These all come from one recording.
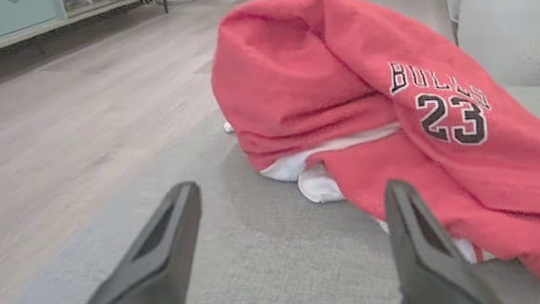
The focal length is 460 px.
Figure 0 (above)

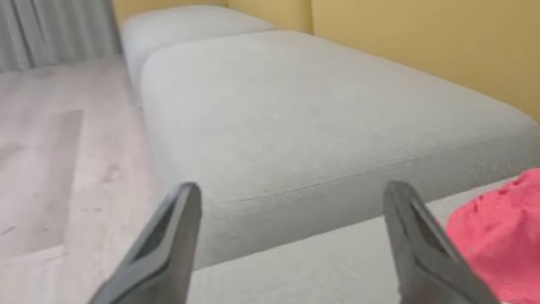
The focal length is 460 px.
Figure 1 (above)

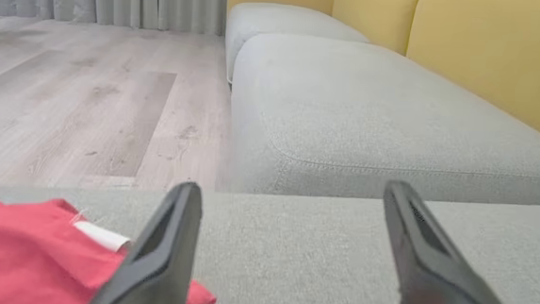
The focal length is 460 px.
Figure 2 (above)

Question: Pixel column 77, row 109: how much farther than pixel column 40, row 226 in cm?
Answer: 147.6 cm.

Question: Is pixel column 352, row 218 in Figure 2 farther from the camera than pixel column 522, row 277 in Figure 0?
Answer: Yes.

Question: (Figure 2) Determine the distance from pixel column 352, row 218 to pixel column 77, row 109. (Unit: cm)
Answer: 151.2 cm.

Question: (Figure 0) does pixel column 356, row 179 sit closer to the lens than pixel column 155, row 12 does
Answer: Yes.

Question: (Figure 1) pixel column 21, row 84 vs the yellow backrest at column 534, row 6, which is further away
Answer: Pixel column 21, row 84.

